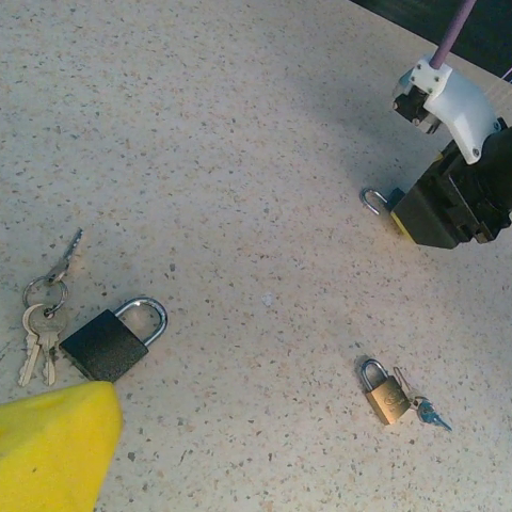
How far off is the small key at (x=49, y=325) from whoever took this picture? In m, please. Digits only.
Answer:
0.209
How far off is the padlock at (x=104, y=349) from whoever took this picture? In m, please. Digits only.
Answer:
0.206
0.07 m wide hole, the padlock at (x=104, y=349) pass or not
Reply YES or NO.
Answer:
YES
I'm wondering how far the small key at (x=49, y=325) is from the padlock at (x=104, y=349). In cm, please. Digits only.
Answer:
3.2
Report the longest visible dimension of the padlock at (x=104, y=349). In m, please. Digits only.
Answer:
0.052
